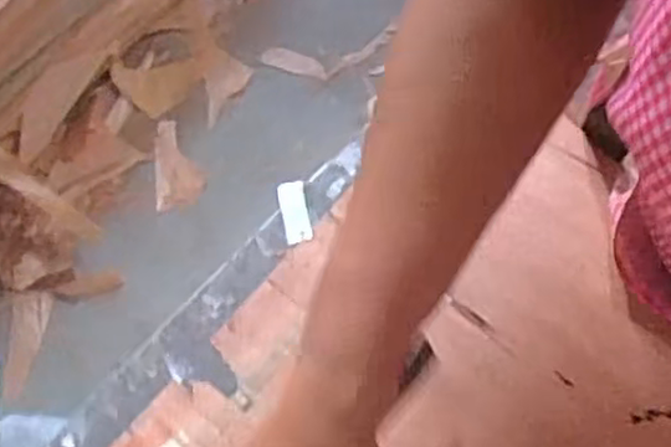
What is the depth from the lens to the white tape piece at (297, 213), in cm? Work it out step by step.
Opposite edges: (288, 181), (300, 243)
Real size across the line of sight ~ 3.6 cm
Size in pixels = sqrt((300 - 288)**2 + (243 - 181)**2) = 63 px
Focal length ~ 830 px
Distance from the camera = focal length * real size / size in pixels = 830 * 3.6 / 63 = 47.4 cm
